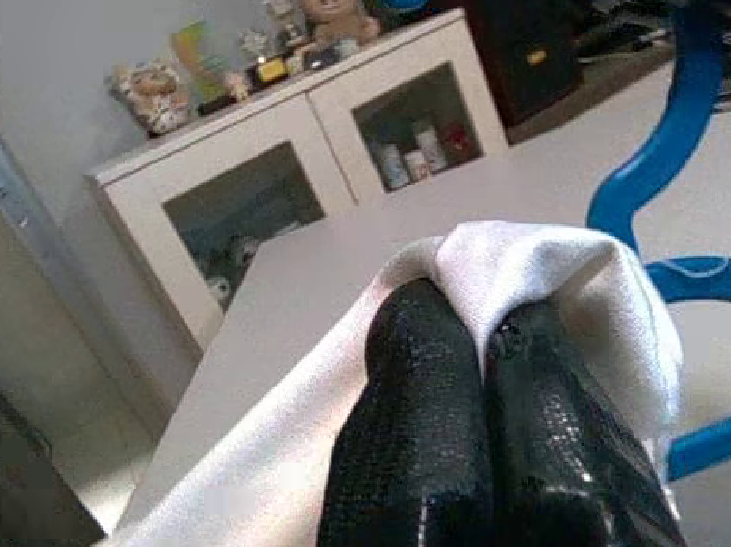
Pixel (723, 5) — depth in cm?
9.3
Given 5 cm, is pixel (472, 429) nearer the camera than that?
no
Estimate depth: pixel (464, 179). Use cm.
85.8
How far is pixel (217, 280) from where the picture was taken in cm?
112.0
